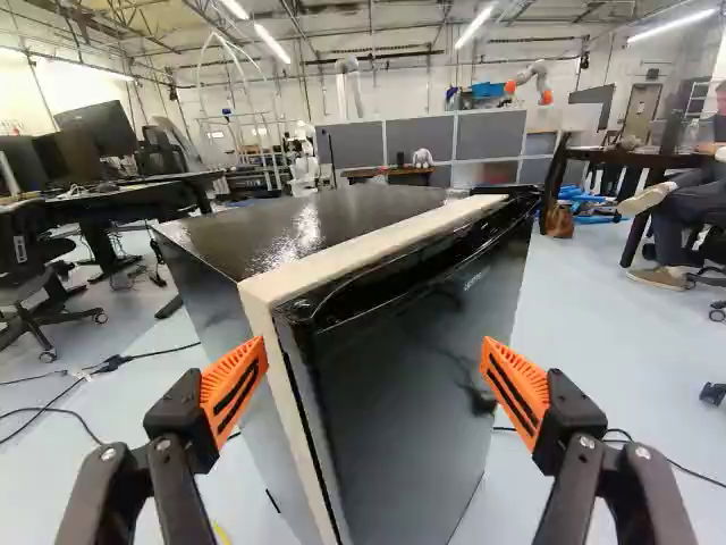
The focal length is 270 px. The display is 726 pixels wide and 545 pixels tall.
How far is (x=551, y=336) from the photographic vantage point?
135.1cm

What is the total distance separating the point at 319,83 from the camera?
617.6 centimetres

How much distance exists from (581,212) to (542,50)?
5518 millimetres

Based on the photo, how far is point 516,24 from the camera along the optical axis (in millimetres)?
5787

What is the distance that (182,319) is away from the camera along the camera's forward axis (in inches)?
69.54

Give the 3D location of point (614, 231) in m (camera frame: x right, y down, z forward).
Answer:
(2.455, -0.536, 2.727)

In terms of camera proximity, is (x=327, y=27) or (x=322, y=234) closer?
(x=322, y=234)

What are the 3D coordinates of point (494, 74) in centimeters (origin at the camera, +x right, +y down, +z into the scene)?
(281.1, -489.1, 624.7)

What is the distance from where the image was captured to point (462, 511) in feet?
2.193

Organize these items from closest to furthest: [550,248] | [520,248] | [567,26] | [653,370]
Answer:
[520,248], [653,370], [550,248], [567,26]

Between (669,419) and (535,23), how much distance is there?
27.134 ft

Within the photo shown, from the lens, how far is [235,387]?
14.0cm

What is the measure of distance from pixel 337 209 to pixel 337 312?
279 millimetres

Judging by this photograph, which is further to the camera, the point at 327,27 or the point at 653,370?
the point at 327,27

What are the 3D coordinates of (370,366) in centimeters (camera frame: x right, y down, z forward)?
(-0.3, 6.5, 21.5)

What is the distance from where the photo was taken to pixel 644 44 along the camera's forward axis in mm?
5285

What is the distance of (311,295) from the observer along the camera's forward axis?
0.184 meters

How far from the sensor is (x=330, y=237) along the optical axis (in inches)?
11.43

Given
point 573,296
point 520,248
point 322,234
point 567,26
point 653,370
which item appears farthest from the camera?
point 567,26

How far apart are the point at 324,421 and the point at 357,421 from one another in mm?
37

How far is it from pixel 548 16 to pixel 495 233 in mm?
8655

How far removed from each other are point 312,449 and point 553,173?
3.348 meters

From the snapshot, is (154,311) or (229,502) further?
(154,311)
